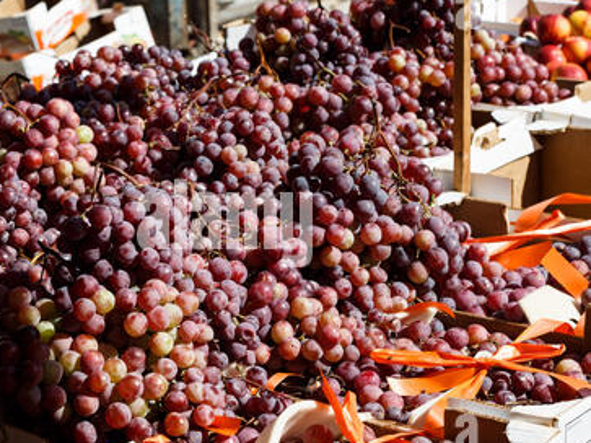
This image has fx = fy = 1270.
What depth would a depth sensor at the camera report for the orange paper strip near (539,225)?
1322mm
